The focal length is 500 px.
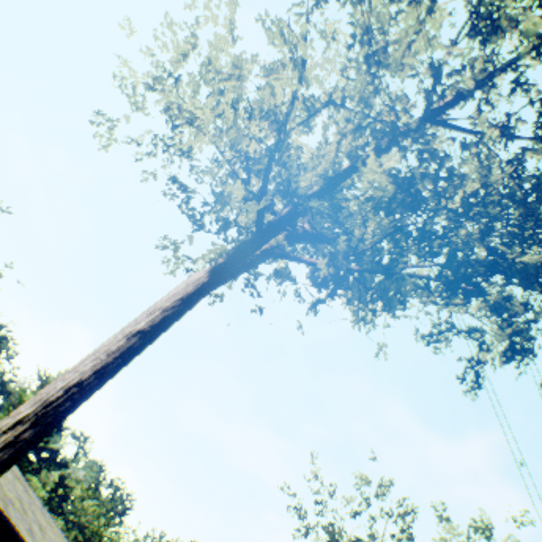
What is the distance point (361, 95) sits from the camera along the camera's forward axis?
9494mm

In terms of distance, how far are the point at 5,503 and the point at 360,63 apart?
19.7 metres

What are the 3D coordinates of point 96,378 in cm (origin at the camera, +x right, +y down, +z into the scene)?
(-277, 165, 813)

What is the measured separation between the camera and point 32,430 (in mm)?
7351

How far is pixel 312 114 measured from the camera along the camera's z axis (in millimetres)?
9292

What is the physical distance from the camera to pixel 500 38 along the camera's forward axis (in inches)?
478

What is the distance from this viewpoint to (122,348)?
8.53 meters

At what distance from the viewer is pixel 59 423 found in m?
7.69

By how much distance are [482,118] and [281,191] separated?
5564 mm

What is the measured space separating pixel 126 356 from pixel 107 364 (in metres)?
0.36

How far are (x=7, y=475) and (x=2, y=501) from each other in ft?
12.4

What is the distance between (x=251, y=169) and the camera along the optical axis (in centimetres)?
1075

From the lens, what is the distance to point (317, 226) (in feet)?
60.1

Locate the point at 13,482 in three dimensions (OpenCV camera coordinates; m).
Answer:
(-11.32, 9.09, 22.81)

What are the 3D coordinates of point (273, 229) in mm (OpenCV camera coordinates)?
(34, -963, 10736)

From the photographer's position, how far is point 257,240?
10587mm
